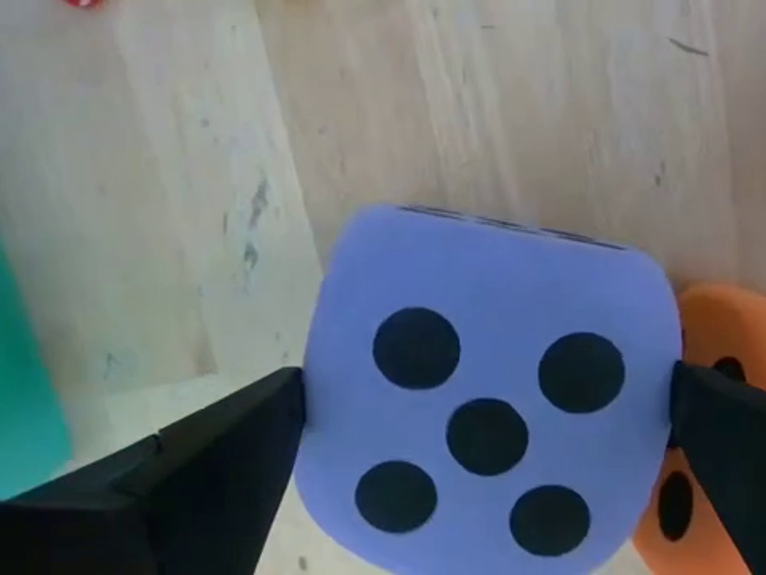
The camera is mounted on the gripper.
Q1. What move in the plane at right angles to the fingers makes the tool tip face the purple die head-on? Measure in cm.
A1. right: 0.1 cm; up: 0.9 cm

